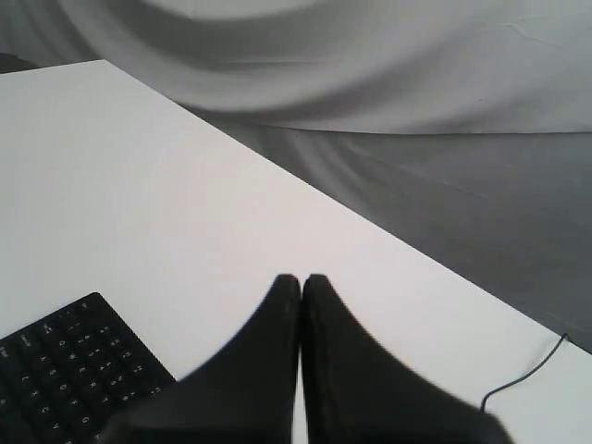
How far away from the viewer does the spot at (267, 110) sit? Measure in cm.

138.5 centimetres

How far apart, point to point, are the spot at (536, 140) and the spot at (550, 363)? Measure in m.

0.594 metres

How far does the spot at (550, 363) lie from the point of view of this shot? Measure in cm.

53.0 centimetres

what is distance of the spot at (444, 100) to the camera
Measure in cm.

105.9 centimetres

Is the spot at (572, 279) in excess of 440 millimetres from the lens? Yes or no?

yes

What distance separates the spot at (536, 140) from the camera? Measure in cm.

98.0 centimetres

